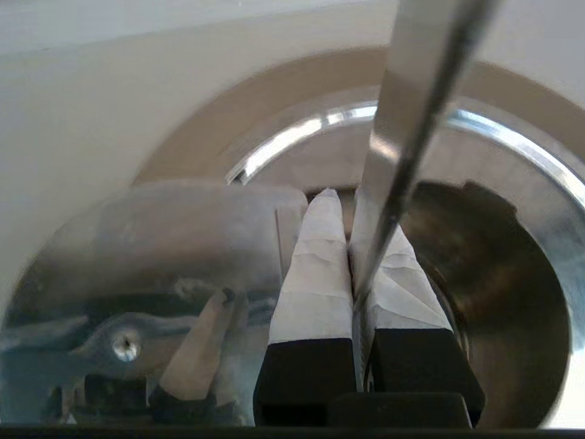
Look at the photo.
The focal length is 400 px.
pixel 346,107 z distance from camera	21.9 centimeters
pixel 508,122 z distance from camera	21.5 centimeters
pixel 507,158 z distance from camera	20.6 centimeters
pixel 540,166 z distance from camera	20.3 centimeters
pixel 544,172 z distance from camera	20.2 centimeters
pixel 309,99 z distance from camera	22.4 centimeters
